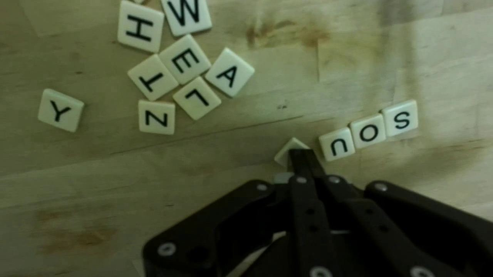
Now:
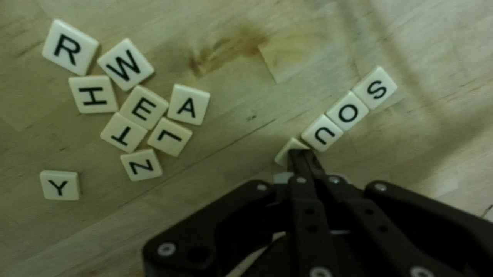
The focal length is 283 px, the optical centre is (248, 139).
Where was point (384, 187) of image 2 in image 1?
on the gripper
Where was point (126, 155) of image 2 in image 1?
[145, 102]
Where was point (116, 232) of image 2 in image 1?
[97, 179]
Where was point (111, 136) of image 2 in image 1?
[139, 76]
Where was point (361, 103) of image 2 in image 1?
[383, 127]
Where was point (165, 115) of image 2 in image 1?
[202, 75]
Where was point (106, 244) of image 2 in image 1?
[82, 189]
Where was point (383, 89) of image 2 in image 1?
[406, 121]
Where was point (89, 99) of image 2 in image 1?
[134, 30]
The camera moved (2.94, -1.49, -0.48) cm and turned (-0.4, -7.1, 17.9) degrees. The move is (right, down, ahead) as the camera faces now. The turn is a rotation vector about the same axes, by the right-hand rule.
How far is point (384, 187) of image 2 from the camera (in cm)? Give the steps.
Same point in image 1: it moves with the camera, so can't triangulate
Depth ≈ 11.9 cm
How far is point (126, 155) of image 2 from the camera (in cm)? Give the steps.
Same point in image 1: (145, 102)
Lens distortion: small
Corrected for the turn = (145, 102) rotated by (0.4, 7.1, -17.9) degrees = (176, 128)
Disparity in x = 176 - 126 = 50 px
Pixels from centre = 176 - 248 = -72 px
Depth = (focal length · move right - pixels from centre · move ahead) / disparity = (283 · 2.94 - (-72) · (-0.48)) / 50 = (832.02 - 34.56) / 50 = 797.46 / 50 = 15.9 cm
